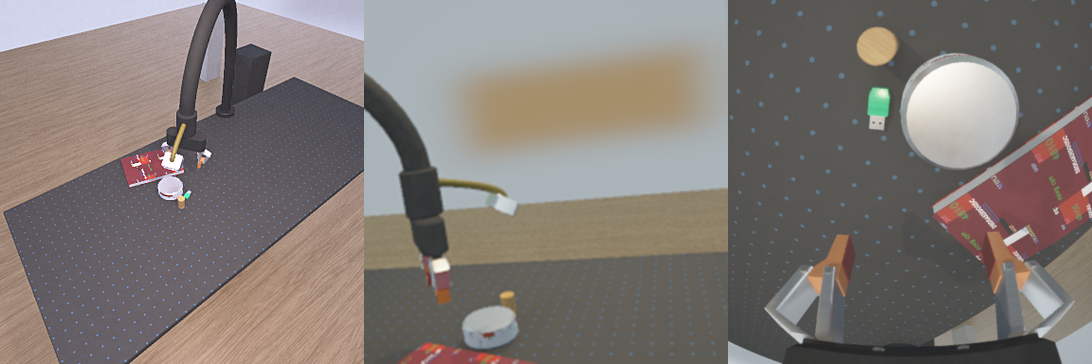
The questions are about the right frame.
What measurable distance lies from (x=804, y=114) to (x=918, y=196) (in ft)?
0.427

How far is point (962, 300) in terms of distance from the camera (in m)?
0.350

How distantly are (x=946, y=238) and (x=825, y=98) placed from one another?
0.191 metres

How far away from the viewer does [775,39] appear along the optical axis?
15.3 cm

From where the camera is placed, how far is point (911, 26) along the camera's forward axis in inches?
6.08

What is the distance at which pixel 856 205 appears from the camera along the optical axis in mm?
243

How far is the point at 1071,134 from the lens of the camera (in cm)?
18.4

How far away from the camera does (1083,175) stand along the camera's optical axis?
20.8cm

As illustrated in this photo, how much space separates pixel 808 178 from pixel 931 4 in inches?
7.28

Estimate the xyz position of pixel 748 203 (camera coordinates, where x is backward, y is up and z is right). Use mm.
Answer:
(-241, -24, -185)

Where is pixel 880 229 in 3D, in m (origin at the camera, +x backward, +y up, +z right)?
(-0.261, -0.051, -0.032)

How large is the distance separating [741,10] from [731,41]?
0.028 meters

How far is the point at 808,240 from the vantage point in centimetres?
27.2

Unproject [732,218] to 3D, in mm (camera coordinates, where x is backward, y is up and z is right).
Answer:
(-255, -46, -227)

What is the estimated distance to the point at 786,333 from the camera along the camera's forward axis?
45.3 centimetres

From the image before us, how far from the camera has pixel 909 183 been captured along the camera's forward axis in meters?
0.229
